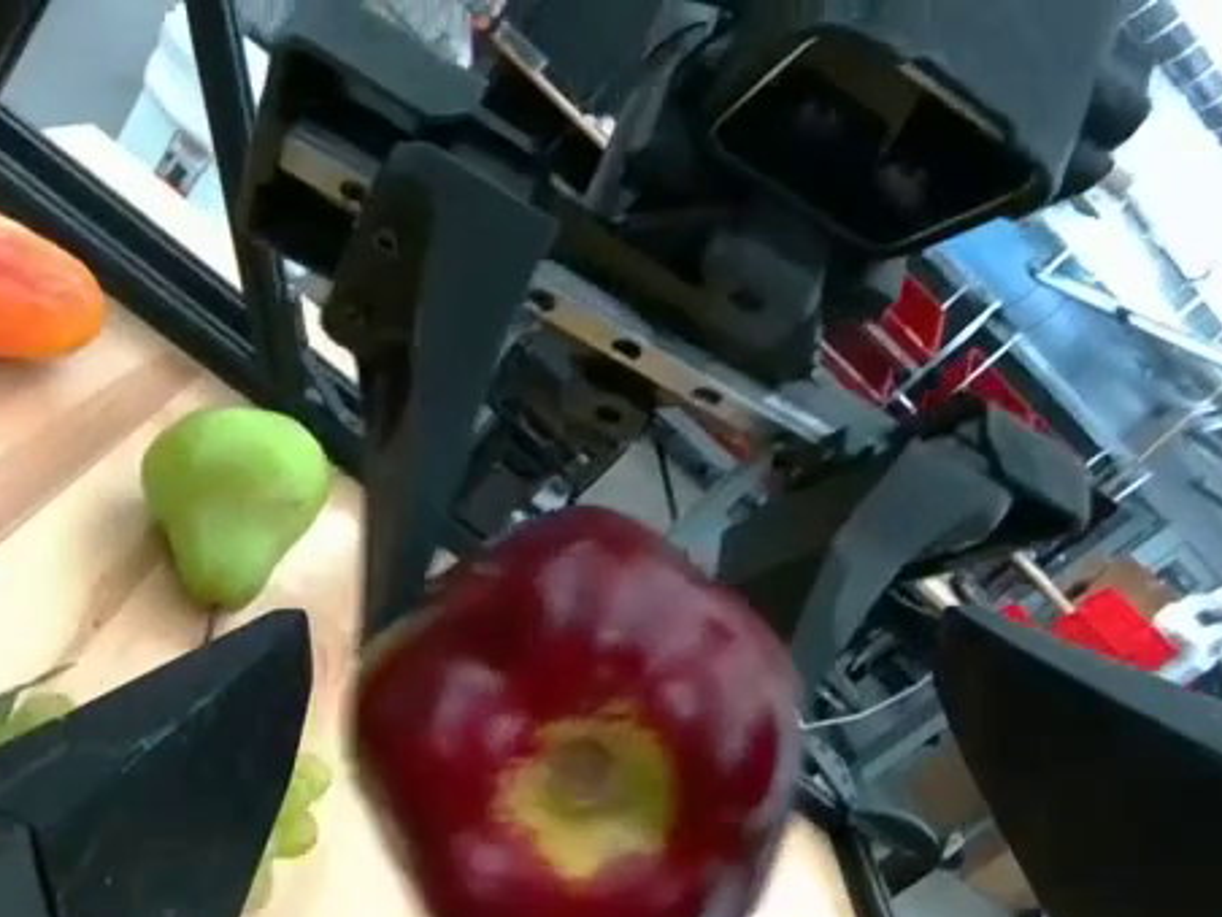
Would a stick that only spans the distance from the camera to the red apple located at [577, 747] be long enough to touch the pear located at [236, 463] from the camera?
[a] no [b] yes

[a] no

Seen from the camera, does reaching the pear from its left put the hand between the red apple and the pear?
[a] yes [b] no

[b] no

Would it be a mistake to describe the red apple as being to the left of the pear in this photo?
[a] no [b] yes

[b] yes

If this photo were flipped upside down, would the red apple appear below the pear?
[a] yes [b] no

[b] no

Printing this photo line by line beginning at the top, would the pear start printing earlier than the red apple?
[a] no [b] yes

[b] yes

